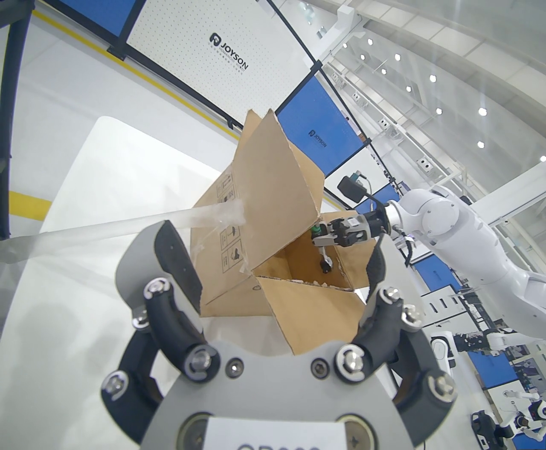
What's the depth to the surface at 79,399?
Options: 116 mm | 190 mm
190 mm
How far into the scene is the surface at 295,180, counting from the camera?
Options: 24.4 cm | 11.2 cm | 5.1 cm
24.4 cm
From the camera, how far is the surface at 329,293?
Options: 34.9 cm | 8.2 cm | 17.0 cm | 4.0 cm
34.9 cm
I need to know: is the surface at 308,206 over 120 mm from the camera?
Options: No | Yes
Yes
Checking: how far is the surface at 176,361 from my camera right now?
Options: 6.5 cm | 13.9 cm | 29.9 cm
6.5 cm
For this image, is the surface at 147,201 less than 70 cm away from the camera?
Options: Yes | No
Yes
